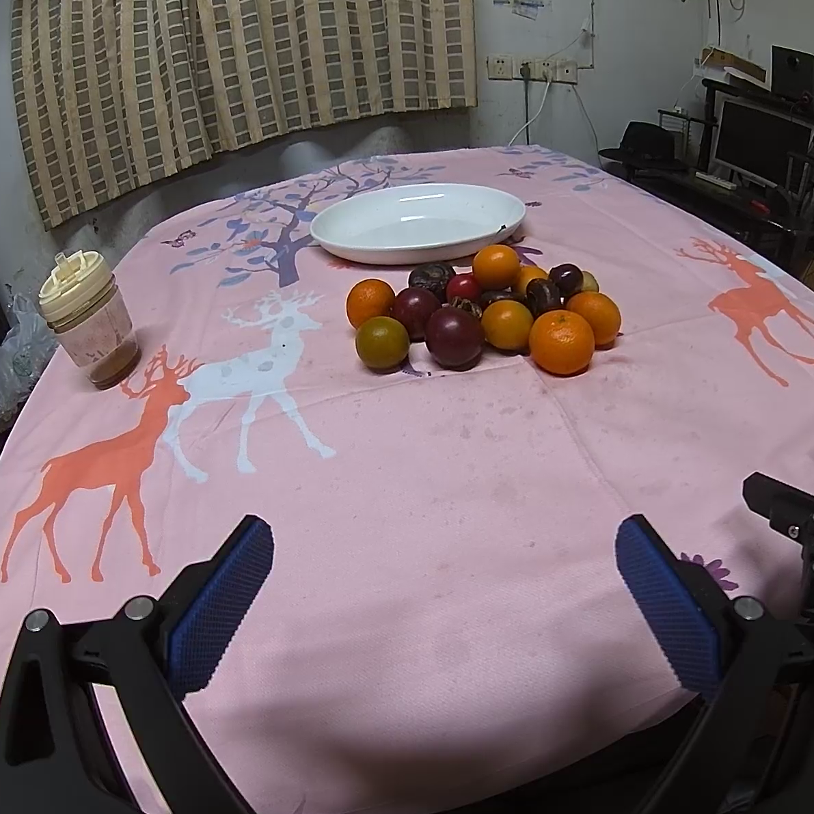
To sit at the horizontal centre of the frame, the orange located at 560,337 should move left.
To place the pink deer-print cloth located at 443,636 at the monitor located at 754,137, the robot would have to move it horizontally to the right in the image.
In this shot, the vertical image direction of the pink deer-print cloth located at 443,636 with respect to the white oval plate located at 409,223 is down.
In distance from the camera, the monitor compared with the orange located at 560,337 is farther.
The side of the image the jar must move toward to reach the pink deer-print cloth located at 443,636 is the right.
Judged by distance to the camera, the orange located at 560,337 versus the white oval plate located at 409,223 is closer.
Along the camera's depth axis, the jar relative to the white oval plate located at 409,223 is closer.
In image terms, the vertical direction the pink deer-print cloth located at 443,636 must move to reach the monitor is up.
